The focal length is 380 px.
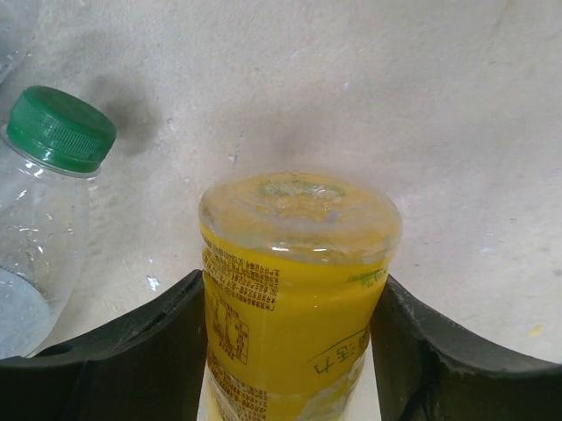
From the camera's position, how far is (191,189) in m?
0.19

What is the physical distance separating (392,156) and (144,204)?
0.410 feet

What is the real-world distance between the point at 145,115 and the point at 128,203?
4.4cm

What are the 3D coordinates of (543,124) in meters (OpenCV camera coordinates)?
(0.137, -0.045, 0.185)

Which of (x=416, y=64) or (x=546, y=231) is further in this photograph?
(x=546, y=231)

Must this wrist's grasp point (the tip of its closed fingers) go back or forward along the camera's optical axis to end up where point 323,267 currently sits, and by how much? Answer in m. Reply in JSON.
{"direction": "back", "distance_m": 0.043}

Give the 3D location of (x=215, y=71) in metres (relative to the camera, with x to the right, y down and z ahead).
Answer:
(-0.029, -0.062, 0.172)

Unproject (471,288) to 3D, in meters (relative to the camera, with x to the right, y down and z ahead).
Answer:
(0.112, 0.046, 0.213)

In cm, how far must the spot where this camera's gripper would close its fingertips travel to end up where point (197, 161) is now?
7.5

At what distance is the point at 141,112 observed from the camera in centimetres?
17.7

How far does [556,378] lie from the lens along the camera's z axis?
3.9 centimetres

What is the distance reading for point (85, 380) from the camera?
6.1cm

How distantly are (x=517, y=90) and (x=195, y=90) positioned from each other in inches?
6.17

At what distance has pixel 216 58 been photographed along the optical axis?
17.1 cm

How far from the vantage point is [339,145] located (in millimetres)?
185

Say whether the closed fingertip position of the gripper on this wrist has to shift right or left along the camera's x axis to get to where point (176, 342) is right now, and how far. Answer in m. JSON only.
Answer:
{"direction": "left", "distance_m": 0.032}

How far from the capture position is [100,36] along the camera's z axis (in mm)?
166

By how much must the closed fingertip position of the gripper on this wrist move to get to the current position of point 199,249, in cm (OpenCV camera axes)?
(-4.6, -0.5, 5.0)

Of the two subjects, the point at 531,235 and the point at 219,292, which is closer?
the point at 219,292

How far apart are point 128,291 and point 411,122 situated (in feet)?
0.56

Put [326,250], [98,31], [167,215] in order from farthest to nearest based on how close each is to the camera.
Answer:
[167,215]
[98,31]
[326,250]

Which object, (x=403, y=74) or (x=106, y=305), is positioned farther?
(x=106, y=305)

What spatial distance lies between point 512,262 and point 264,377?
16.9cm

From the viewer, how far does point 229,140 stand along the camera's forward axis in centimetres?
18.2

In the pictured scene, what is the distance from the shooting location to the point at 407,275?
0.21m

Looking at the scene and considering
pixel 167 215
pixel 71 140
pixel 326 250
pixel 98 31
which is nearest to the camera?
pixel 326 250

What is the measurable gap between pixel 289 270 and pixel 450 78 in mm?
134
